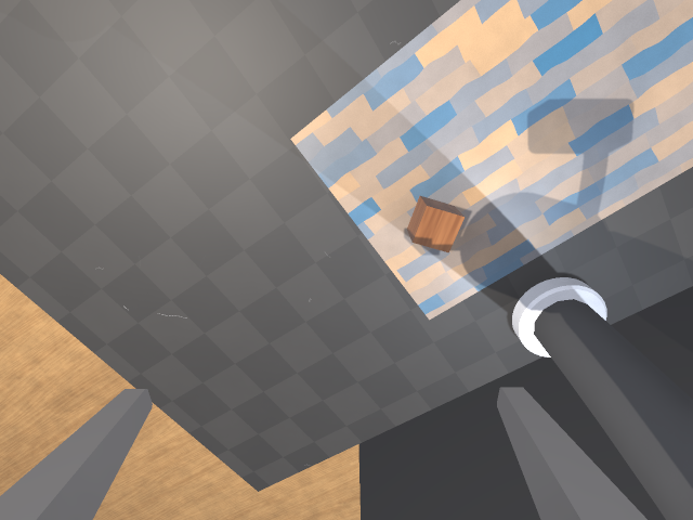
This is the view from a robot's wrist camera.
What depth would a depth sensor at the camera report for point 261,216?
=> The depth is 0.359 m.
What depth would a depth sensor at the camera report for point 227,514?
=> The depth is 1.585 m.
What depth would a depth sensor at the camera report for the block at 434,224?
=> The depth is 0.324 m.
What depth would a depth sensor at the camera report for point 603,120?
=> The depth is 0.321 m.
What depth would a depth sensor at the camera report for point 415,116?
=> The depth is 0.321 m.
What depth would a depth sensor at the camera report for point 194,382?
=> The depth is 0.446 m.
